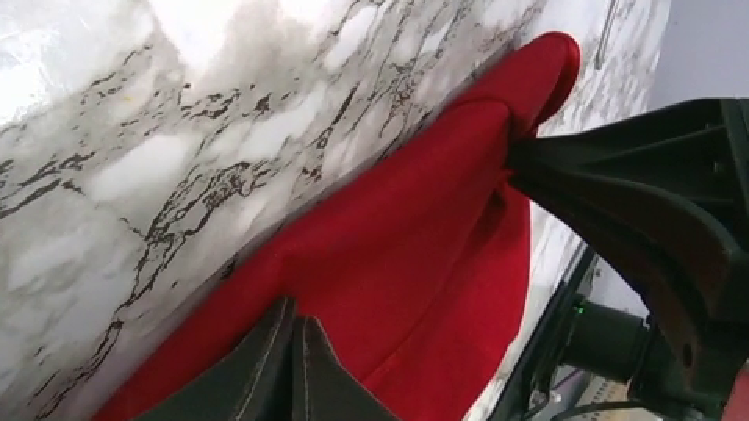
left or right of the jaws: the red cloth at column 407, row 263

right

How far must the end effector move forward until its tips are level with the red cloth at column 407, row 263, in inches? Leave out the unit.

2

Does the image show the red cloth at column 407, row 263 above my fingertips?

yes

